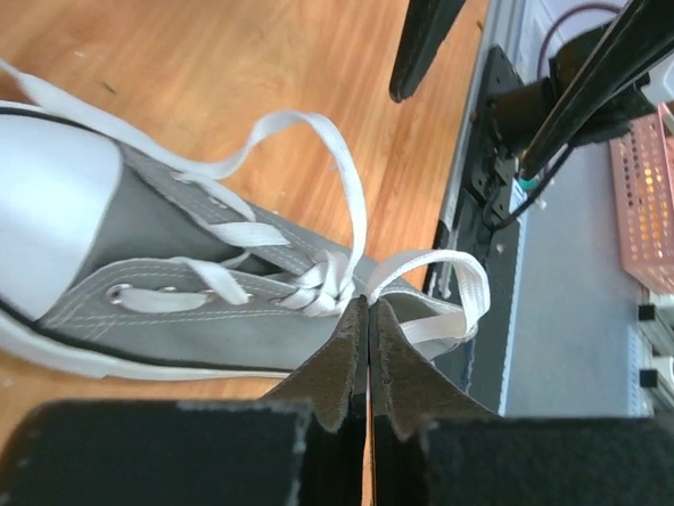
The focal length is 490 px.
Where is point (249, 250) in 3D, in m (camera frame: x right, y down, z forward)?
(-0.035, -0.001, 0.201)

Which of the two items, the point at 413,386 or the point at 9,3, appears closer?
the point at 413,386

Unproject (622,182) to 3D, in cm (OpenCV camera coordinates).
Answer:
(46.2, -11.4, 76.1)

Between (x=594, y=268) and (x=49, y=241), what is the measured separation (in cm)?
65.1

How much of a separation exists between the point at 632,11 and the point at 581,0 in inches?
26.73

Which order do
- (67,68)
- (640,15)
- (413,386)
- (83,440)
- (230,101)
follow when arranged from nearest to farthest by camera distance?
1. (83,440)
2. (413,386)
3. (640,15)
4. (67,68)
5. (230,101)

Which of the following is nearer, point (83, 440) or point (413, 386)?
point (83, 440)

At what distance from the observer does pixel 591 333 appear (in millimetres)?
594

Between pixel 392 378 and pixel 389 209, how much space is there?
280mm

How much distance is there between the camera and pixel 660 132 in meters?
0.74

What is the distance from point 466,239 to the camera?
16.92 inches

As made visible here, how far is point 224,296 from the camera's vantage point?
19.8cm

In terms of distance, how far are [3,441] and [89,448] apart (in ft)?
0.63

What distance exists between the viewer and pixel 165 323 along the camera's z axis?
0.20 meters

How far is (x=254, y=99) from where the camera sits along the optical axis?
0.29 meters

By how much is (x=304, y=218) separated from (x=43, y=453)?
0.27 metres

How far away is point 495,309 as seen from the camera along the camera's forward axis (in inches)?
17.25

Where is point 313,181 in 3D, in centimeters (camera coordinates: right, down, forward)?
(-1.4, -4.5, 31.3)

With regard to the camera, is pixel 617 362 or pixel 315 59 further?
pixel 617 362

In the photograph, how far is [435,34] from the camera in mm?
145

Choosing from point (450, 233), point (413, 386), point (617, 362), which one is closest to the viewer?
point (413, 386)

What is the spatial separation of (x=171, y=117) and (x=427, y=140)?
0.740 feet

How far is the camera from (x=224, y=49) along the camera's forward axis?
0.28 metres
